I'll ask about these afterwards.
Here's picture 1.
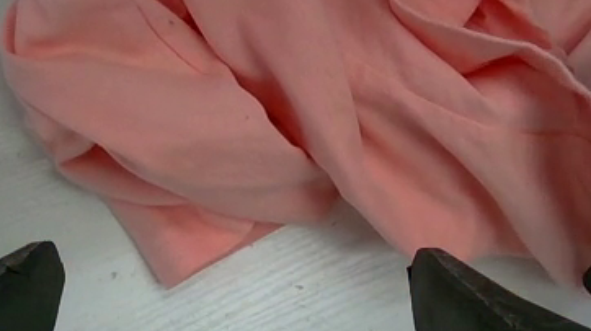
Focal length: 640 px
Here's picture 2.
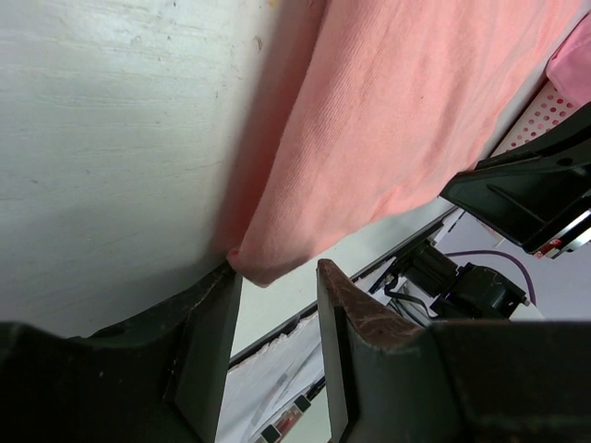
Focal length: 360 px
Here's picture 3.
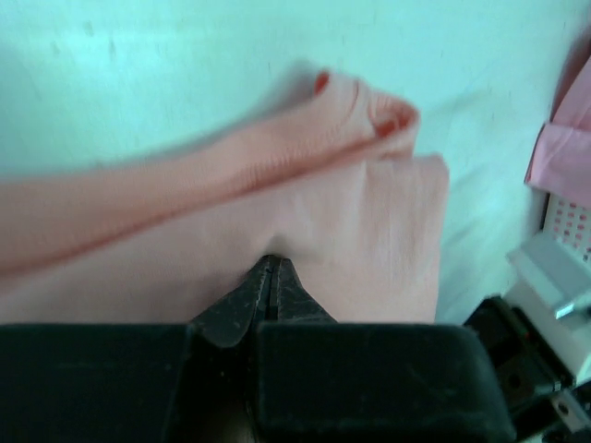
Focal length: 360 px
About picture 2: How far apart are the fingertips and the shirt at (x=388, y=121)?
~70 mm
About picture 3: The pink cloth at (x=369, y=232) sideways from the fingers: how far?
42 mm to the right
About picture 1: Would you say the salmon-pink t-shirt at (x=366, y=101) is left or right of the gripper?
right
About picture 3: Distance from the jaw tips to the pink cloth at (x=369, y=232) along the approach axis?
~21 mm
